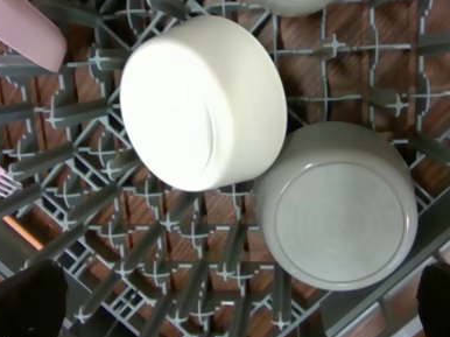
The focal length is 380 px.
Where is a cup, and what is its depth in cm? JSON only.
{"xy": [336, 212], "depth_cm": 24.1}
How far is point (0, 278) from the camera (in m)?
0.33
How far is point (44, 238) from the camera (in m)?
0.37
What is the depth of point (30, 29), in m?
0.20
